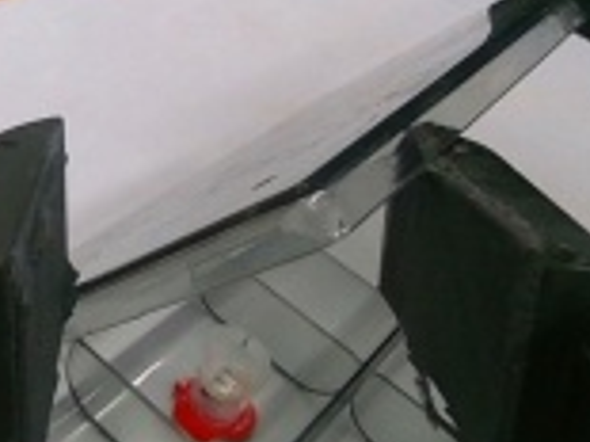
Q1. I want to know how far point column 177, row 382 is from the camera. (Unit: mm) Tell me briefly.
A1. Roughly 242 millimeters.

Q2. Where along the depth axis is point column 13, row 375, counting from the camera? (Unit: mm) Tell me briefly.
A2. Depth: 73 millimeters.

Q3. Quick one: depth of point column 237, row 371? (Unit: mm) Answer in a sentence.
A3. I'd estimate 252 millimeters.

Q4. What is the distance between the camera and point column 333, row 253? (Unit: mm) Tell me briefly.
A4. 312 millimeters.

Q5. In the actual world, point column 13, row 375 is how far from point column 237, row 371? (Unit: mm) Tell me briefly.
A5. Around 181 millimeters, point to point.

